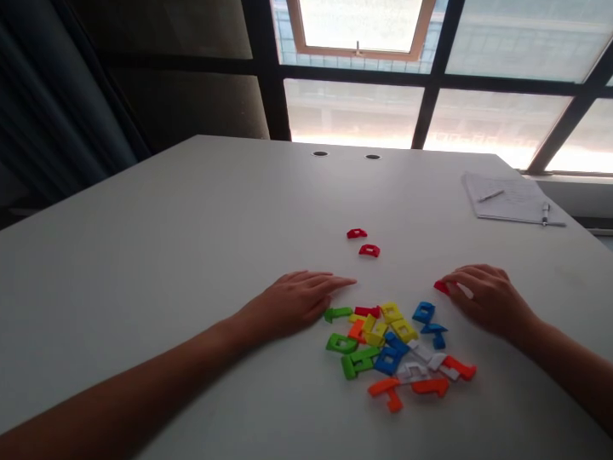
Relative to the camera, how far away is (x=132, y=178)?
937mm

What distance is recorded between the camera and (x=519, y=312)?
0.294 m

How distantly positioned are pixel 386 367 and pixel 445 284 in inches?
7.10

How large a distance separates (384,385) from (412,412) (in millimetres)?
45

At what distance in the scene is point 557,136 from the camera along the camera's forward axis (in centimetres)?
130.3

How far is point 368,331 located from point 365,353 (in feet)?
0.131

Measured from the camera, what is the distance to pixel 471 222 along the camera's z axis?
577 mm

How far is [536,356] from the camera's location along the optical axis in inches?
11.00

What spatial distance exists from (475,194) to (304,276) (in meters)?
0.579

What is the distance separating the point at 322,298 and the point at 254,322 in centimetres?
9.6

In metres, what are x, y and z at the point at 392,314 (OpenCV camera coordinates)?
(0.126, 0.162, 0.366)

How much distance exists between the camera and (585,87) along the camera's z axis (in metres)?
1.072

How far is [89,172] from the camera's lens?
1.782m

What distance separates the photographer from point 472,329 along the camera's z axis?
1.089 ft

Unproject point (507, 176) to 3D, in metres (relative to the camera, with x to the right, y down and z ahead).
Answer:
(0.668, -0.240, 0.767)

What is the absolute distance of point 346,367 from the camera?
318 millimetres

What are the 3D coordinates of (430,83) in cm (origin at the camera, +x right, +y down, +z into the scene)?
(60.5, -95.2, 119.6)
